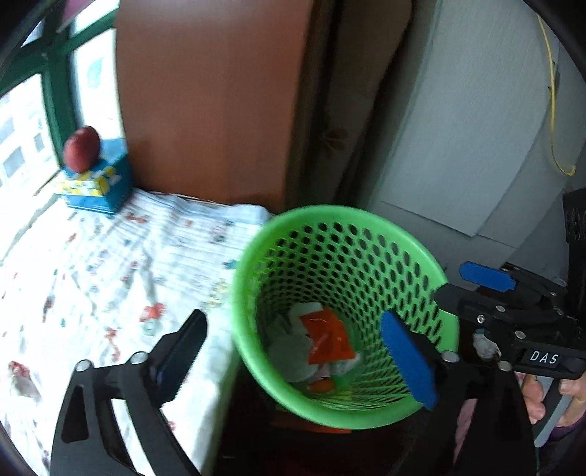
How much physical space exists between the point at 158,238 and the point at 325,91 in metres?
0.488

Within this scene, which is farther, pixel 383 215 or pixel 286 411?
pixel 383 215

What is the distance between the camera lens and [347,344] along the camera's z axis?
1.179ft

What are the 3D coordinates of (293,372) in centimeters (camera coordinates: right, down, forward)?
(0.1, 21.2, 34.7)

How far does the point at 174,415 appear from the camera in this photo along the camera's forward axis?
15.5 cm

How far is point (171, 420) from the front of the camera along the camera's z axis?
0.151 metres

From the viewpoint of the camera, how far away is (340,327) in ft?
1.213

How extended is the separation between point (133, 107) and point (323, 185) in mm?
552

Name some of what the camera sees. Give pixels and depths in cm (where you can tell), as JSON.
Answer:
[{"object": "green perforated basket", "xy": [256, 256], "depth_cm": 24.1}, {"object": "red apple", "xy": [81, 148]}, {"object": "orange wrapper", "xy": [328, 341], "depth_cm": 35.6}, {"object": "small wrapper", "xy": [24, 379]}, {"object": "brown panel", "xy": [205, 95], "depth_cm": 22.3}, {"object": "patterned bedsheet", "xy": [92, 264]}]

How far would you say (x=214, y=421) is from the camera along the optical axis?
0.533ft

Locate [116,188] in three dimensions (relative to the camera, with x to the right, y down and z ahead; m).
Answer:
(-0.321, -0.111, 0.307)

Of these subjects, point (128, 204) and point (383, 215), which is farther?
point (383, 215)

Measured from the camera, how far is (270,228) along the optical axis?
26.2cm

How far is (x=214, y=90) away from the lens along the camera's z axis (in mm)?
218

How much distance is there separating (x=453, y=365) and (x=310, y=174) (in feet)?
2.104

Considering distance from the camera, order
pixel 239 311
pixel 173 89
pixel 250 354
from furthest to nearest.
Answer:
pixel 173 89
pixel 239 311
pixel 250 354

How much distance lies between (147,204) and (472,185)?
28.99 inches

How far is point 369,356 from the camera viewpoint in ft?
1.220
